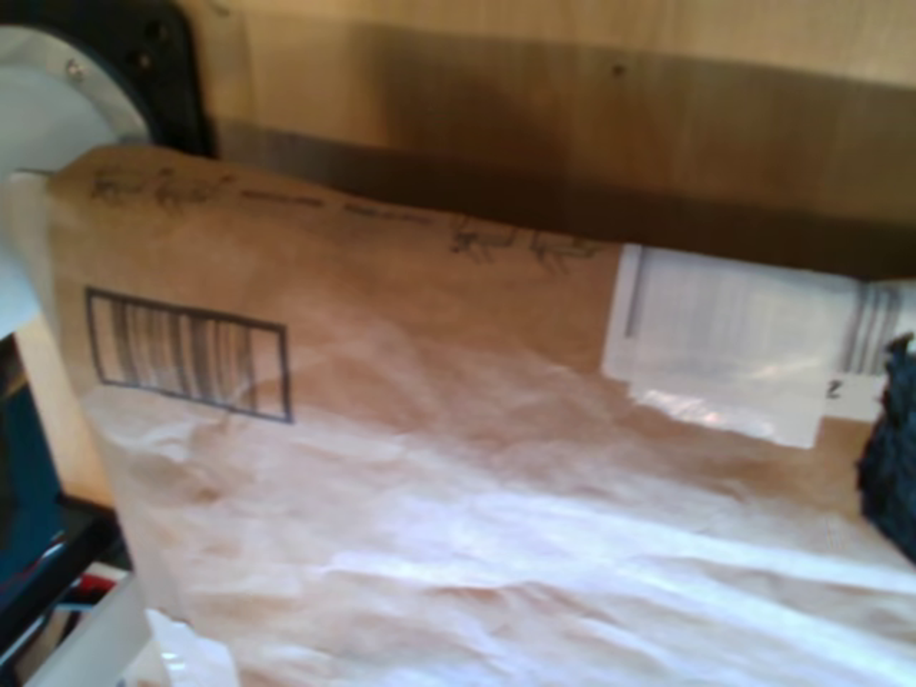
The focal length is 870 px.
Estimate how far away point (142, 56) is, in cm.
35.3
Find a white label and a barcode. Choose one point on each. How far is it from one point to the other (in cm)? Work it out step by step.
White label: pixel (730, 345), depth ≈ 22.9 cm
Barcode: pixel (188, 354), depth ≈ 28.4 cm
Offset in the image plane ≈ 15.9 cm
Depth offset = 28.4 − 22.9 = 5.5 cm
Total distance = √(offset in the image plane² + depth offset²) = √(15.9² + 5.5²) = 16.8 cm
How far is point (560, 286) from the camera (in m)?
0.24
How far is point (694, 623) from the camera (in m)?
0.30
